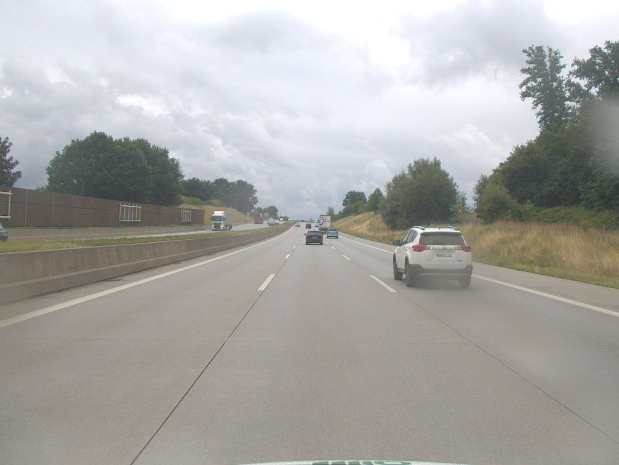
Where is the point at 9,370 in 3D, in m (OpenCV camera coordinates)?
(-3.29, 1.43, 6.96)

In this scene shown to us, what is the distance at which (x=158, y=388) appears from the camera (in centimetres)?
611

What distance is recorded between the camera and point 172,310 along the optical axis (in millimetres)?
12043

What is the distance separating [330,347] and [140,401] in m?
3.27

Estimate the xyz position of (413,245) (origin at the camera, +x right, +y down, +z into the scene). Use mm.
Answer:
(2979, 353, 17842)

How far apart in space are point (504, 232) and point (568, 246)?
15.6 meters

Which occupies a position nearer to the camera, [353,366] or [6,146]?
[353,366]

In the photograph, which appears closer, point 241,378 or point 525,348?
point 241,378

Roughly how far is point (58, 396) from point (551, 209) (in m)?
73.8

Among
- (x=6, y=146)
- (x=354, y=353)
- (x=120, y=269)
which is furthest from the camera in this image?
(x=6, y=146)

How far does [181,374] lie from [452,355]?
337cm

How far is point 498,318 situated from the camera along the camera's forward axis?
1133 centimetres

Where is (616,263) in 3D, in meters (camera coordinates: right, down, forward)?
(13.63, 1.32, 27.34)

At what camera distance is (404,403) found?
559 centimetres

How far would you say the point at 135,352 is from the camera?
794 centimetres

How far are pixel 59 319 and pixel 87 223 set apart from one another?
6699 centimetres

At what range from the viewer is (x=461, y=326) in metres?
10.3

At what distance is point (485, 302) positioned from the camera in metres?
13.8

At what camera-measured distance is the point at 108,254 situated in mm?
19797

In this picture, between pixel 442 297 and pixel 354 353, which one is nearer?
pixel 354 353

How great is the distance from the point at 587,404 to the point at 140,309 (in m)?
8.76

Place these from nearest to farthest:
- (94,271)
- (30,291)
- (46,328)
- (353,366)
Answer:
(353,366), (46,328), (30,291), (94,271)

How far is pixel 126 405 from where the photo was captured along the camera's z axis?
18.2 ft
